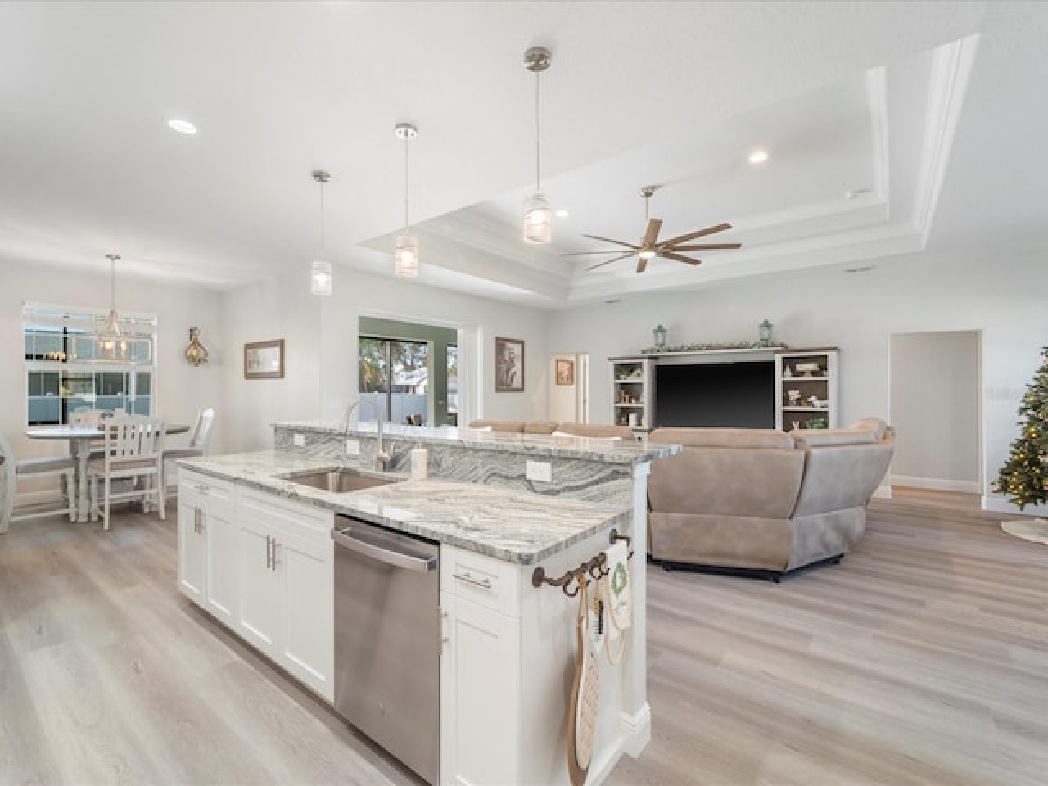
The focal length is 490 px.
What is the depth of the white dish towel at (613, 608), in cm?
156.0
